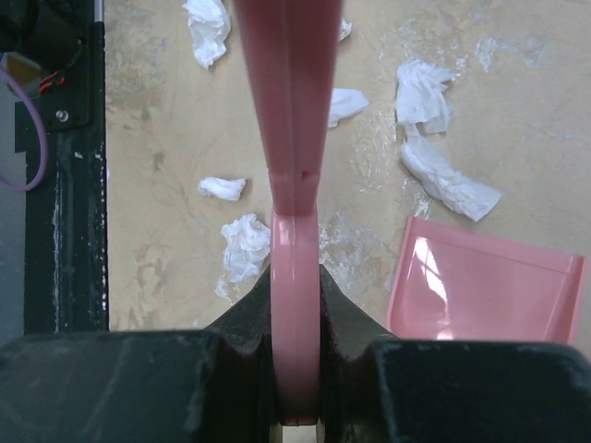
the spot at pixel <413, 246> depth estimate (m): 0.332
camera depth of the spot at pixel <72, 98> (m): 0.430
which farther the spot at pixel <523, 335> vs the spot at pixel <309, 343>: spot at pixel <523, 335>
